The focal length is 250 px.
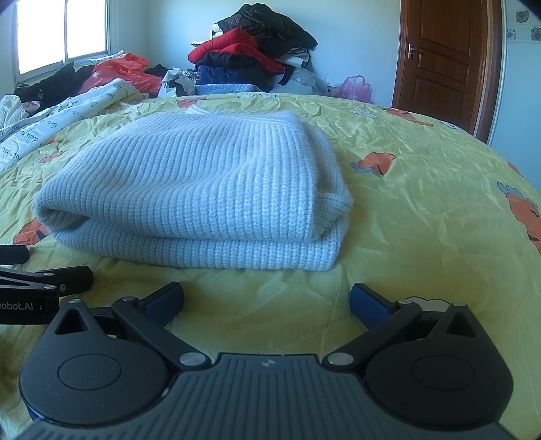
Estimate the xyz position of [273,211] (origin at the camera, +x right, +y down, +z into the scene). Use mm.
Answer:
(3, -8, 131)

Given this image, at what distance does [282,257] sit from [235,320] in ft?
0.15

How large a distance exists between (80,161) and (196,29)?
274.0cm

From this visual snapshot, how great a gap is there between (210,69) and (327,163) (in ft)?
5.56

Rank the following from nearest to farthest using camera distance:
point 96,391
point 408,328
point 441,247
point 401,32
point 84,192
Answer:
point 96,391, point 408,328, point 84,192, point 441,247, point 401,32

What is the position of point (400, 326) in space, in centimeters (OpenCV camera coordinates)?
(4.4, 3.3, 7.0)

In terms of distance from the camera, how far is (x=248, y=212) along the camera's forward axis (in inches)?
5.17

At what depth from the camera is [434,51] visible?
144.9 centimetres

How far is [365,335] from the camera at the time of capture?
6.8cm

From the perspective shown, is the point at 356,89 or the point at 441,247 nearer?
the point at 441,247

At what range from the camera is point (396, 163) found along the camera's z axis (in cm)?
29.4

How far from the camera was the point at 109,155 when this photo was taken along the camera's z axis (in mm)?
153

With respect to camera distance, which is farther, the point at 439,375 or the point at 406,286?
the point at 406,286

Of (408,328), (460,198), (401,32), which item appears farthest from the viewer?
(401,32)

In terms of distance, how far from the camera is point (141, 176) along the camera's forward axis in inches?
5.99

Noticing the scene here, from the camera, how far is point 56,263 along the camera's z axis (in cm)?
15.2

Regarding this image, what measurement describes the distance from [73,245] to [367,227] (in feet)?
0.77

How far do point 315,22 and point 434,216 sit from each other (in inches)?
92.60

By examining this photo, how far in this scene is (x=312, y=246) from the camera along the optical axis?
0.15 m

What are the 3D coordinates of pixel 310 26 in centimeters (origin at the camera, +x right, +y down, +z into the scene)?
(38.3, -179.4, 171.5)

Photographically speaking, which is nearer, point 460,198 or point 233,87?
point 460,198

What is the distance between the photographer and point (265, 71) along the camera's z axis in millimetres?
1568

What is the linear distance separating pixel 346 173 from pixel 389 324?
219mm
